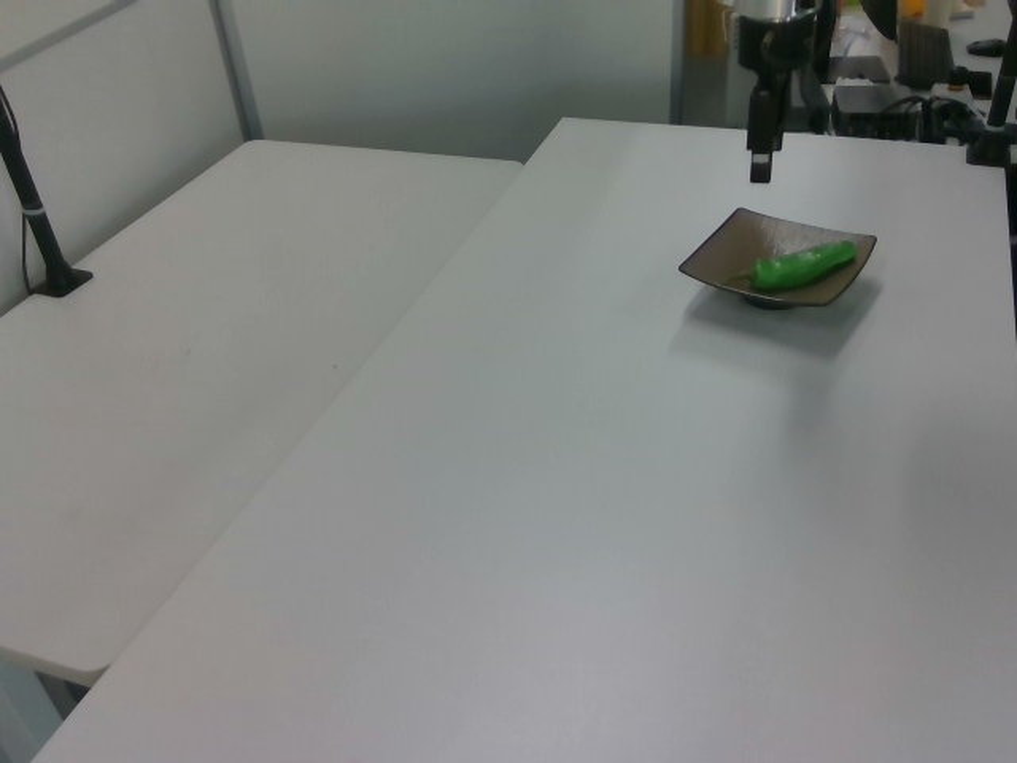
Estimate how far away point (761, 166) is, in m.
1.042
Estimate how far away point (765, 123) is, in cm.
100.0
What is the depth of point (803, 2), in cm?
95.7
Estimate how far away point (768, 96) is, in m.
0.988
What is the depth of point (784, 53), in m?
0.990
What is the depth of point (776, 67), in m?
0.998
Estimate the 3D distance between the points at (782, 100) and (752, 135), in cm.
5.7
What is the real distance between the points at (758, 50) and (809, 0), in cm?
6.7
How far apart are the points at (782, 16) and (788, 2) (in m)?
0.021
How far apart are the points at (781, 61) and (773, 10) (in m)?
0.054
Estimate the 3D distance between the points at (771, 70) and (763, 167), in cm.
10.0
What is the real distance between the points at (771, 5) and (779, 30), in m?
0.029
